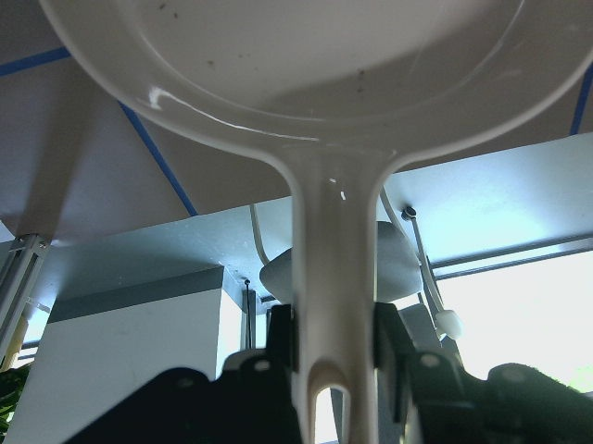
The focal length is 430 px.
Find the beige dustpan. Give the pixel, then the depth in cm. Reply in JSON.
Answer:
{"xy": [306, 66], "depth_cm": 20.2}

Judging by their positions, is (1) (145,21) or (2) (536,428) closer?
(2) (536,428)

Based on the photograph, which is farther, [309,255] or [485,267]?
[485,267]

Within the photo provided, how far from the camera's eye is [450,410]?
0.083 m

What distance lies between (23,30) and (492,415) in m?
0.460

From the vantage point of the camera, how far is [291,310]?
14.9 cm

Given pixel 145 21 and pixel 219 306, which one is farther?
pixel 219 306

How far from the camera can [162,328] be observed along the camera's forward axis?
182.4cm

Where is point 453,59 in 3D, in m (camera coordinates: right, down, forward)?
(0.071, -0.076, 0.204)

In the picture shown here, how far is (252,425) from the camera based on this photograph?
3.14 inches

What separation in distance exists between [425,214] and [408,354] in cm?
173.0

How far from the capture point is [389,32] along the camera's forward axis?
0.653 ft

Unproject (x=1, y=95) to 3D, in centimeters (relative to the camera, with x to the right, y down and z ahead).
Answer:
(-29.9, -12.4, 42.6)

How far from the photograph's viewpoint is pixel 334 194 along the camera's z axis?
6.28 inches

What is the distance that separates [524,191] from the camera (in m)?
1.708

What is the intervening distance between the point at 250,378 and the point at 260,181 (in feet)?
1.447

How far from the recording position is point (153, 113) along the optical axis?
6.16 inches

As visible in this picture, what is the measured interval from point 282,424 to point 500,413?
0.175 ft
